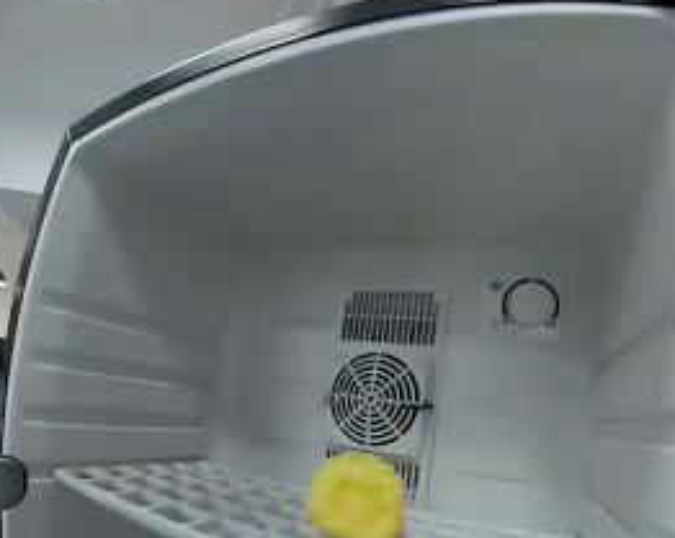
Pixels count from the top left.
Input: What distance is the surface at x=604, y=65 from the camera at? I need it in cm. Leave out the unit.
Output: 15.0
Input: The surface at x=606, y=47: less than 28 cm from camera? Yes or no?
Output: yes
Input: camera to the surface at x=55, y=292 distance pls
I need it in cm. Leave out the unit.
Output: 26.6
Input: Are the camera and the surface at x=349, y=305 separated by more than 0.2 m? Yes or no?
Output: yes
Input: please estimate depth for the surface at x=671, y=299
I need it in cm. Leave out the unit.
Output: 12.8
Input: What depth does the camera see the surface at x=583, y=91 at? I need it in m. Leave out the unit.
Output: 0.165
